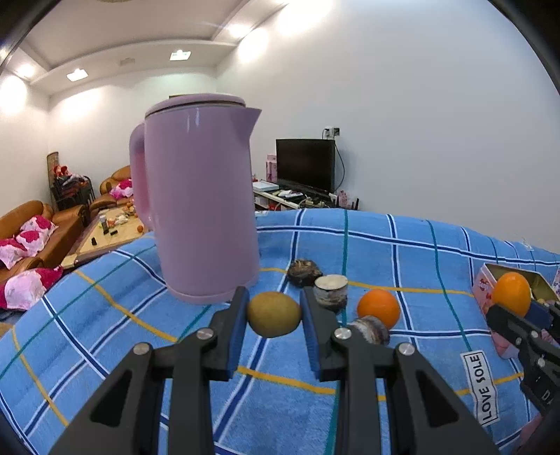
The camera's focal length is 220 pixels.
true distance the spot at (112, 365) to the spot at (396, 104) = 172.9cm
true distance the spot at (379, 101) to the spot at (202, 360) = 171.3cm
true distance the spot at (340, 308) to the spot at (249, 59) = 346.3cm
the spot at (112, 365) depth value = 13.7cm
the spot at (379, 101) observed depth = 117.0cm
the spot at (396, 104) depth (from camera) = 107.5cm
